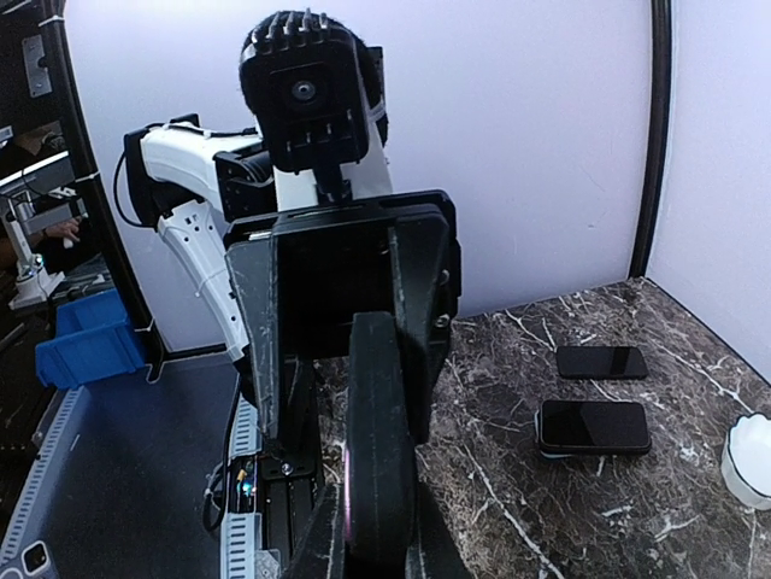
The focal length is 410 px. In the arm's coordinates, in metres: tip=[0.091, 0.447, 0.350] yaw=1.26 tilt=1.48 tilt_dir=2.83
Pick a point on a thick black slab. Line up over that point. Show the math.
Thick black slab: pixel (382, 458)
Where the gripper would land: (376, 500)
Error right in the image ≈ 0.004 m
Error up in the image ≈ -0.009 m (as if seen from straight overhead; perspective puts the point's pixel above the landing spot)
Image right, in the arm's axes = (cos(yaw), sin(yaw)) = (cos(1.26), sin(1.26)) = (0.306, 0.952)
Image up, in the arm's axes = (-sin(yaw), cos(yaw)) = (-0.952, 0.306)
Move = error right · image right + error up · image up = 0.004 · (0.306, 0.952) + (-0.009) · (-0.952, 0.306) = (0.010, 0.001) m
New position = tip + move = (0.091, 0.447) + (0.010, 0.001) = (0.101, 0.448) m
Length of the move = √(0.010² + 0.001²) = 0.010 m
Lined up to begin with (within 0.02 m)? 0.010 < 0.02, so yes
